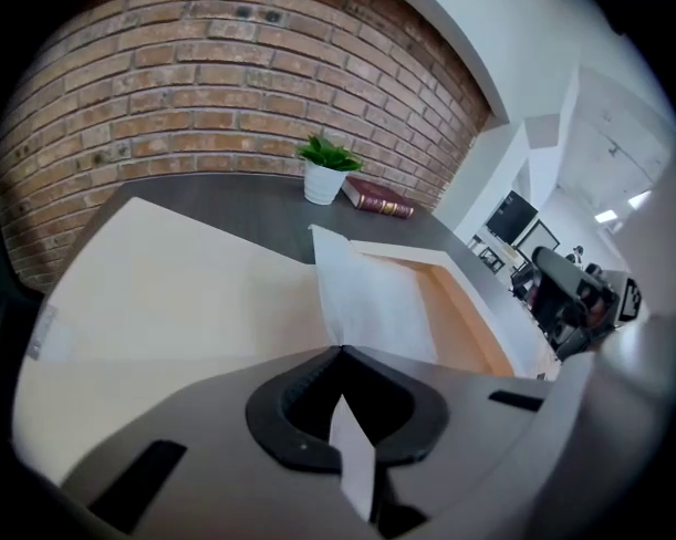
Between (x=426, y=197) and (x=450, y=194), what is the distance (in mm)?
189

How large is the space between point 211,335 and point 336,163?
40.0 centimetres

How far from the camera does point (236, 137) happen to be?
0.347 metres

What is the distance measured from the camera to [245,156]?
1.302 feet

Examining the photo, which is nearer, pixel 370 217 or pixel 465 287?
pixel 465 287

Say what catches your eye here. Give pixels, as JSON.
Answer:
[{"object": "folder", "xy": [166, 290]}, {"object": "brick wall", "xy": [210, 89]}, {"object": "sheet", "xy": [372, 304]}]

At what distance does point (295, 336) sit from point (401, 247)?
0.221 metres

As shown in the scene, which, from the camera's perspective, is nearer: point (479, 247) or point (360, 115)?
point (360, 115)

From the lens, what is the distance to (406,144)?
56.2 cm

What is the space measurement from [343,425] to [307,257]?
0.776 feet

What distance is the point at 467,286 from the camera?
259 millimetres

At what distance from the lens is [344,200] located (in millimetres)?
490

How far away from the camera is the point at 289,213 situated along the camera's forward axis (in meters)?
0.354

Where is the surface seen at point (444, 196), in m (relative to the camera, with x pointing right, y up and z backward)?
(0.673, 0.470, -0.901)

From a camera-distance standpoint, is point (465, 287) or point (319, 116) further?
point (319, 116)

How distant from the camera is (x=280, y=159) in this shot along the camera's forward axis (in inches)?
17.73

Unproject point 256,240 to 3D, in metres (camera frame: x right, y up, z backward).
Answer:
(-0.139, 0.050, -0.266)

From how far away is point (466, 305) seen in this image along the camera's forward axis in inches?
9.25
